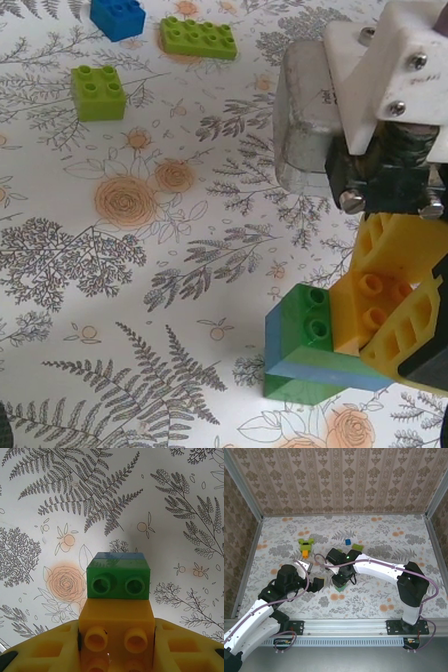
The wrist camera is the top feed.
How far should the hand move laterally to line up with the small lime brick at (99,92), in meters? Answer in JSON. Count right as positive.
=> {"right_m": -0.08}
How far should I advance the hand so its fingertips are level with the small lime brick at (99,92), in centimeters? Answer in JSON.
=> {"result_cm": 25}
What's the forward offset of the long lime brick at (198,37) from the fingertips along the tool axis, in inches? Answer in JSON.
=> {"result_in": 14}
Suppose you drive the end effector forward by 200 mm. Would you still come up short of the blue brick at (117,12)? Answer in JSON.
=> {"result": true}
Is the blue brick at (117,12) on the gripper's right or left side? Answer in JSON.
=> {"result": "left"}
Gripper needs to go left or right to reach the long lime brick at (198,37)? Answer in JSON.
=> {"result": "left"}
